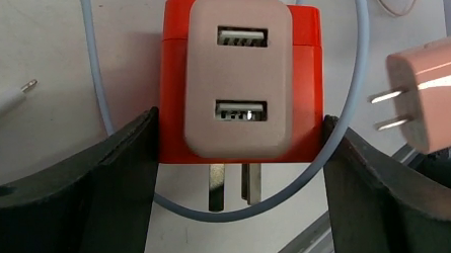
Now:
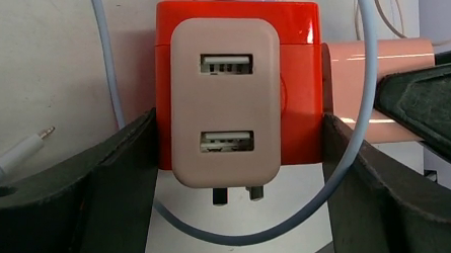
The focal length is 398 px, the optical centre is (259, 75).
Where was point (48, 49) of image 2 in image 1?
[41, 65]
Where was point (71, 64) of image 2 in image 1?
[67, 74]
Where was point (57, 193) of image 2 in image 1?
on the gripper
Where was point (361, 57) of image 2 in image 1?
moved
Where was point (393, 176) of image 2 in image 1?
on the gripper
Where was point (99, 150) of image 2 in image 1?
on the gripper
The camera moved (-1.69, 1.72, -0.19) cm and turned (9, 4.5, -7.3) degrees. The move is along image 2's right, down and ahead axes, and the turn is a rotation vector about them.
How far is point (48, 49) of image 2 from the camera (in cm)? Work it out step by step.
Same point in image 1: (41, 65)
Lens distortion: small
Corrected for the turn = (41, 65) rotated by (-9, -4.5, 7.3) degrees = (-3, 97)
Shift in x = -3 − 48 = -51 px
Pixels from centre = -3 − 259 = -262 px
Depth = (focal length × move right − pixels from centre × move ahead) ÷ shift = (398 × (-1.69) − (-262) × (-0.19)) ÷ (-51) = (-672.62 − 49.78) ÷ (-51) = -722.4 ÷ (-51) = 14.2 cm
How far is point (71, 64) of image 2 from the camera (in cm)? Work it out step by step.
Same point in image 1: (67, 74)
Lens distortion: small
Corrected for the turn = (67, 74) rotated by (-9, -4.5, 7.3) degrees = (23, 110)
Shift in x = 23 − 71 = -48 px
Pixels from centre = 23 − 259 = -236 px
Depth = (focal length × move right − pixels from centre × move ahead) ÷ shift = (398 × (-1.69) − (-236) × (-0.19)) ÷ (-48) = (-672.62 − 44.84) ÷ (-48) = -717.46 ÷ (-48) = 14.9 cm
